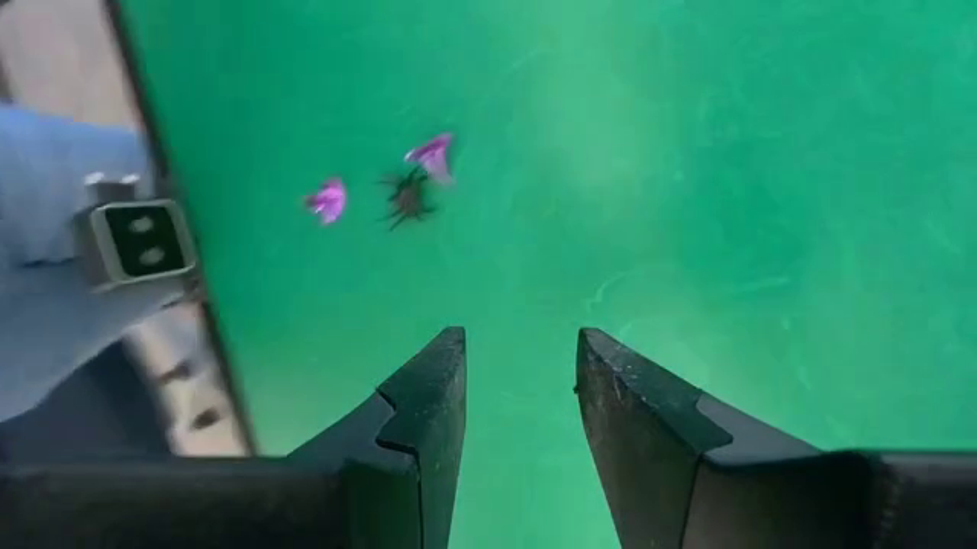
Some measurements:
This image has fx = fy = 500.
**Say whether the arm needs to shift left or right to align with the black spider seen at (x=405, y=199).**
My answer: left.

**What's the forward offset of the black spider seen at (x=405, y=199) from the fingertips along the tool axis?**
14.2cm forward.

